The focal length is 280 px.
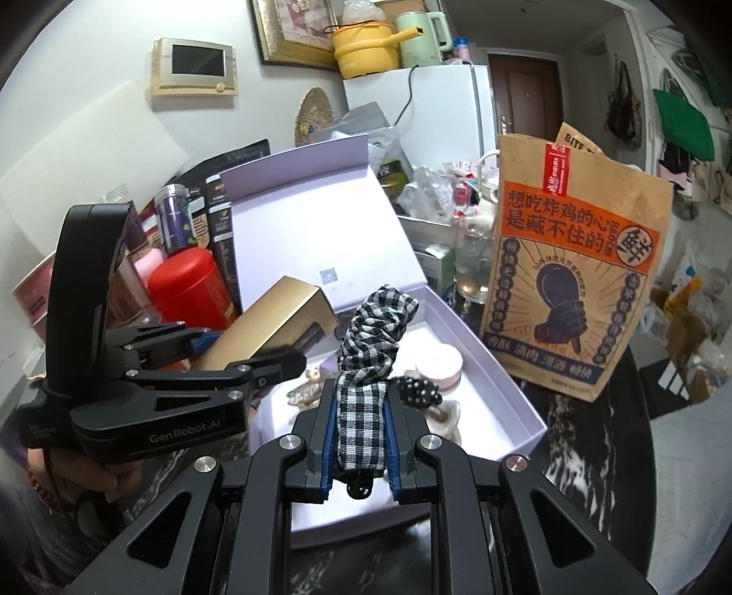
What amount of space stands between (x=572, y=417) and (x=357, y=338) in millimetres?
252

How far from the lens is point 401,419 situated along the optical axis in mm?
93

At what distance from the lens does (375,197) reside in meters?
0.376

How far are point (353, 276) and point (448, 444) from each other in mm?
273

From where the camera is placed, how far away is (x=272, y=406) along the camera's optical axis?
29.5cm

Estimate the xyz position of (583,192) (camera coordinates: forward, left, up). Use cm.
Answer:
(14.1, -16.0, 8.6)

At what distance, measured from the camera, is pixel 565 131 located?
0.499ft

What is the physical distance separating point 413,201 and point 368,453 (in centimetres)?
41.4

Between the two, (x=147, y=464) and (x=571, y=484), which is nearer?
(x=571, y=484)

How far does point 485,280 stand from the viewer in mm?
379

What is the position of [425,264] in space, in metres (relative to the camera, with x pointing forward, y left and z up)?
(0.383, -0.090, 0.067)

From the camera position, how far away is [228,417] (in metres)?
0.106

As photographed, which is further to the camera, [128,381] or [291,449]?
[128,381]

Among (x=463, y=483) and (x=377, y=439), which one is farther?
(x=377, y=439)

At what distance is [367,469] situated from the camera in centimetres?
9.5

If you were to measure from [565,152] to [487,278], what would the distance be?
10.09 inches

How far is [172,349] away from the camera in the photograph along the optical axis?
0.522 ft

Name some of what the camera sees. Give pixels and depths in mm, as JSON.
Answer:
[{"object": "lilac box", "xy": [488, 375], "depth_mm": 241}, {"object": "gold box", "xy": [270, 321], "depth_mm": 170}, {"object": "brown paper bag", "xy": [577, 275], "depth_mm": 178}, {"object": "pink round compact", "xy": [442, 362], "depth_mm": 280}, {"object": "dotted black scrunchie", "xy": [417, 389], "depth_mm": 220}, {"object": "black-and-white checked scrunchie", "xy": [371, 339], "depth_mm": 125}]
